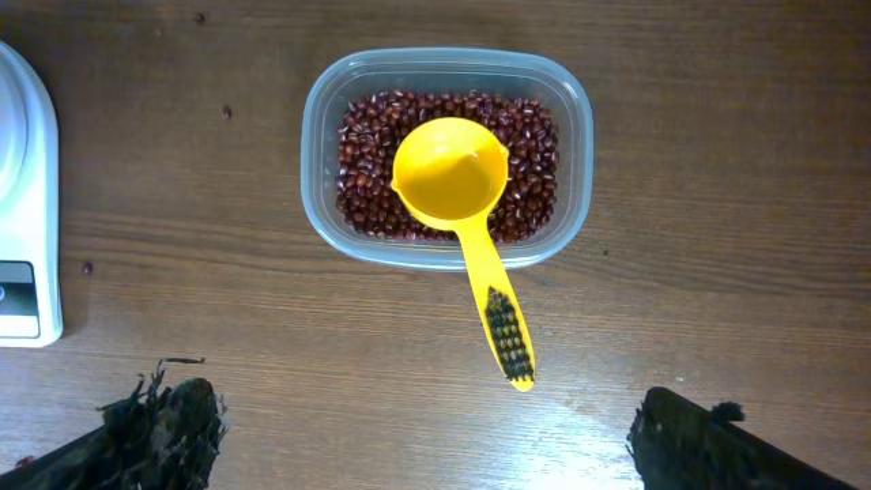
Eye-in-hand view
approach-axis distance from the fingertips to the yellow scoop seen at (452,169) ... 18.3 centimetres.
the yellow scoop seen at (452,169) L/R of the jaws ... Right.
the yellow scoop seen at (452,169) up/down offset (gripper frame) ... Up 0.3 centimetres.
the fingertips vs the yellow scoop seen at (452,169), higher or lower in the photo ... Lower.
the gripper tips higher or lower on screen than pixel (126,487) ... Higher.
